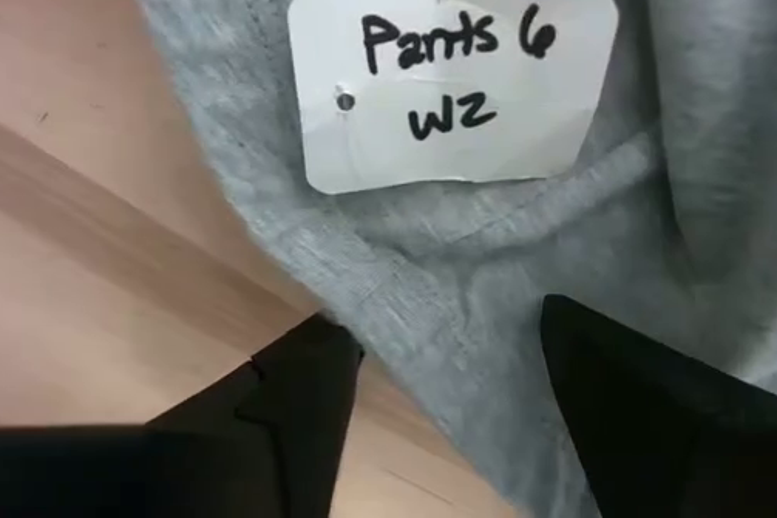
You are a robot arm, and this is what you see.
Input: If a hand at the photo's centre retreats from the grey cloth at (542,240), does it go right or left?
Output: Left.
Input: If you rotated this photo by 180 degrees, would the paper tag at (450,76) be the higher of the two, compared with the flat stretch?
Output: No.
